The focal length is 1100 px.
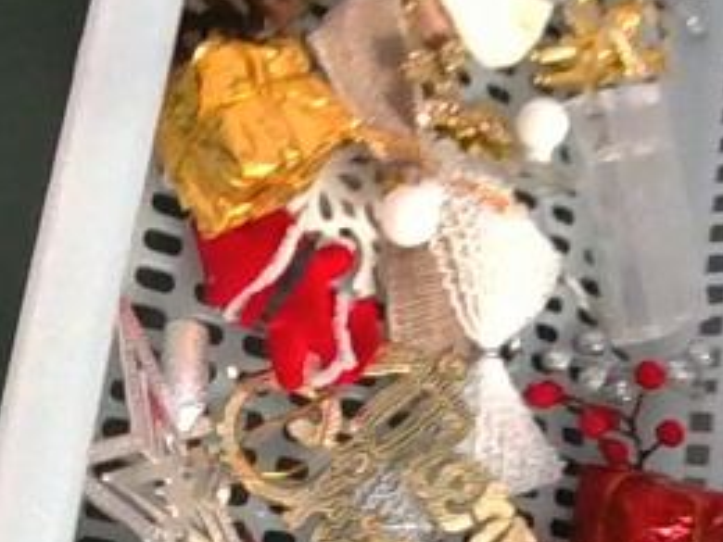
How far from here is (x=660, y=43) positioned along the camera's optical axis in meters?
0.377

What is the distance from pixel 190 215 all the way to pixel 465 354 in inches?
3.37

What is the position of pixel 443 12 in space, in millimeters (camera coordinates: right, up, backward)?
(22, 71, -308)

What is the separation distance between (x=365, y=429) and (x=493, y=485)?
4.0 cm

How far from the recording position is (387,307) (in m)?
0.289

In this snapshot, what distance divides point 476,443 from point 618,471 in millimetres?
48

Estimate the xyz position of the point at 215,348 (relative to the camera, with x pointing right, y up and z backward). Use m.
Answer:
(-0.037, -0.020, -0.271)

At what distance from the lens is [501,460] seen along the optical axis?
11.64 inches

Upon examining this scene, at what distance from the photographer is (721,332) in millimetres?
349

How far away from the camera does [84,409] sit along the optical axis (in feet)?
0.478

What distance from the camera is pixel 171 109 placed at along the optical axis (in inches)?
9.73

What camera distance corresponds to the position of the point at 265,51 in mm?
249

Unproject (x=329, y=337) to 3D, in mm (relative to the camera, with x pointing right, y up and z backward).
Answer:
(-8, -17, -267)

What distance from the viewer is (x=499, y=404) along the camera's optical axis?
300 mm

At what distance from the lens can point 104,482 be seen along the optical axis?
235 mm

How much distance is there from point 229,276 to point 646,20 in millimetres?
184

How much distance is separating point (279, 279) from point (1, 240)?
67 millimetres

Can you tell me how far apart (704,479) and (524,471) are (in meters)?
0.071
